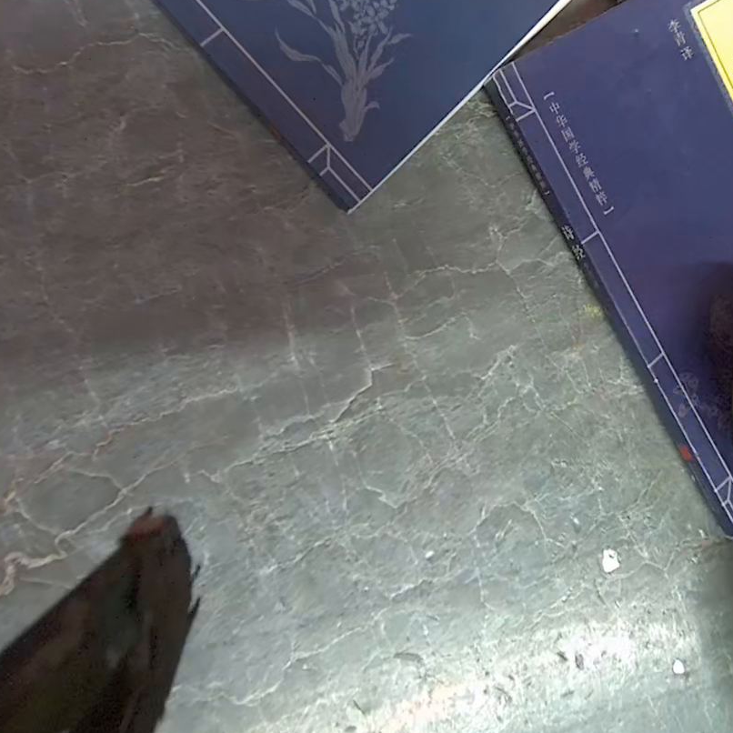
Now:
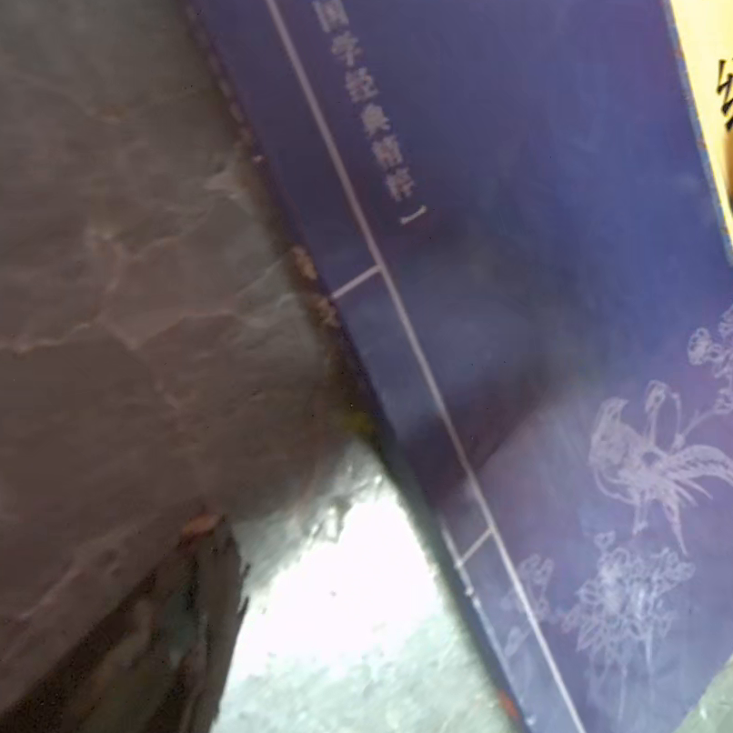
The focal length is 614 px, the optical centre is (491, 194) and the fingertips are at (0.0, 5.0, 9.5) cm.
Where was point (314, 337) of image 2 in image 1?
[574, 270]
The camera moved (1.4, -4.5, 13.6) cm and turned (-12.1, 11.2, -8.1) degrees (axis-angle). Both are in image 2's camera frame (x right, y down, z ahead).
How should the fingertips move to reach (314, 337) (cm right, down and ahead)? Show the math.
In image 1: (574, 270)
Lens distortion: small
Corrected for the turn = (574, 270) rotated by (12.1, -11.2, 8.1) degrees = (451, 142)
Disparity in y = 142 - 337 = -195 px
Pixels from centre = 142 - 194 = -52 px
Depth = (focal length * move down - pixels from centre * move ahead) / disparity = (614 * (-4.5) - (-52) * 13.6) / (-195) = (-2763 - (-707.2)) / (-195) = -2055.8 / (-195) = 10.5 cm
Right of the camera = (x - centre x) * depth / focal length = (314 - 491) * 10.5 / 614 = -3.0 cm
Down from the camera = (y - centre y) * depth / focal length = (337 - 194) * 10.5 / 614 = 2.4 cm
From the fingertips = (right, down, depth) - fingertips = (-3.0, 2.4, 10.5) - (0.0, 5.0, 9.5) = (-3.0, -2.6, 1.0) cm
Between the fingers? no
